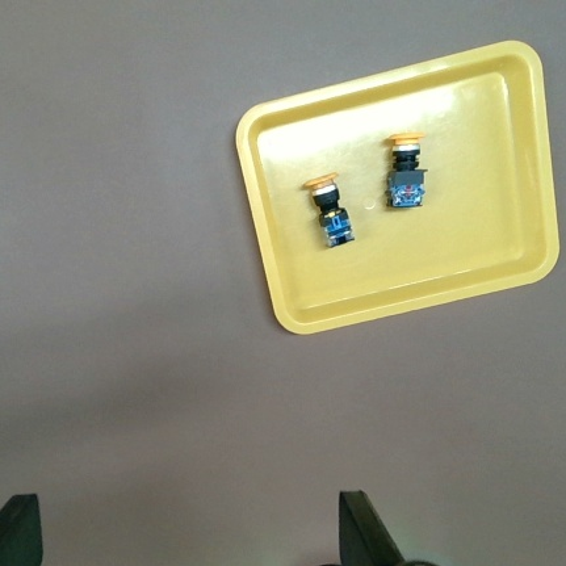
[INFO] object width the yellow tray: 13.1 in
[INFO] the yellow tray depth value: 23.6 in
